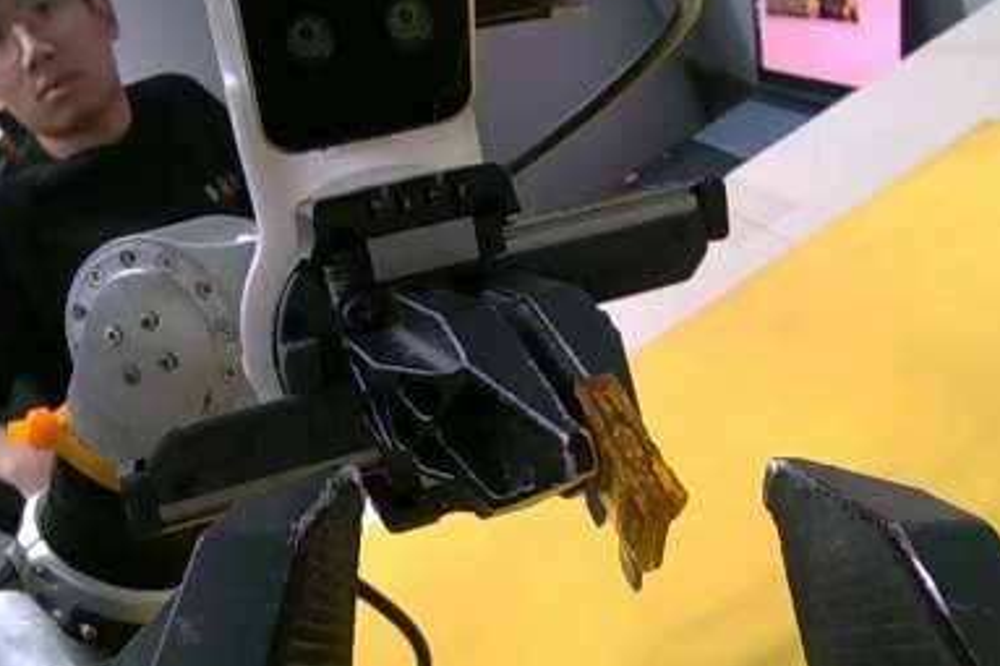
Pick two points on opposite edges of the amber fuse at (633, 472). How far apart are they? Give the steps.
Real span ≈ 2.1 cm
Edges: (601, 376), (662, 554)
Apparent span = √((662 − 601)² + (554 − 376)²) = 188 px
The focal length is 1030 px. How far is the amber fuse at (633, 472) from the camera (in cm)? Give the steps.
Depth = focal length × real span / apparent span = 1030 × 2.1 / 188 = 11.5 cm
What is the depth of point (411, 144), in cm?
18.2
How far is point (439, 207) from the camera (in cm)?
17.5
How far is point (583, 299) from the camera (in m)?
0.144
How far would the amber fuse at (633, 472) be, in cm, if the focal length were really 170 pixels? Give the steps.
Depth = focal length × real span / apparent span = 170 × 2.1 / 188 = 1.9 cm
